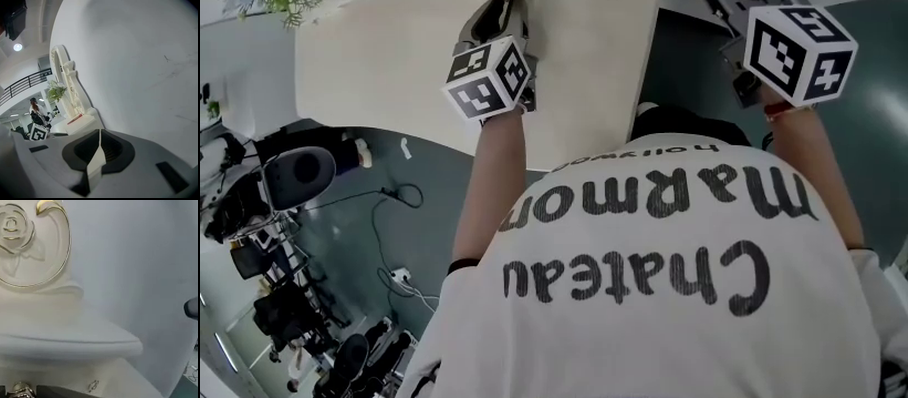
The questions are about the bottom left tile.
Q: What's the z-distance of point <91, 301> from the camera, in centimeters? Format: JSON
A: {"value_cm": 29}
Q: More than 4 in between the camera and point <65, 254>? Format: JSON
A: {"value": true}
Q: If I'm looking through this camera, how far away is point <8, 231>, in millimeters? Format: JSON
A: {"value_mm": 148}
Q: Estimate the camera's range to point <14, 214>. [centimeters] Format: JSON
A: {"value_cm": 15}
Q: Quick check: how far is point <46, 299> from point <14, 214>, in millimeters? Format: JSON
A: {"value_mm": 127}
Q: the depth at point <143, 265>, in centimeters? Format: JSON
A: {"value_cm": 34}
